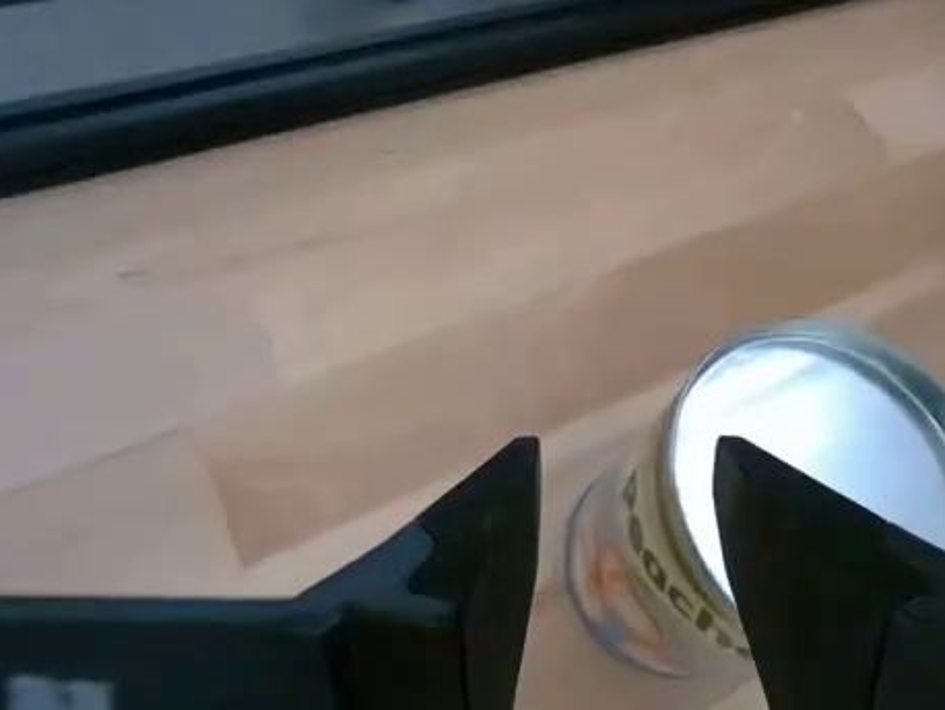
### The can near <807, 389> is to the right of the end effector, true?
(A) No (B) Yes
B

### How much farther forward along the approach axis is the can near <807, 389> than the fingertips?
2.6 centimetres

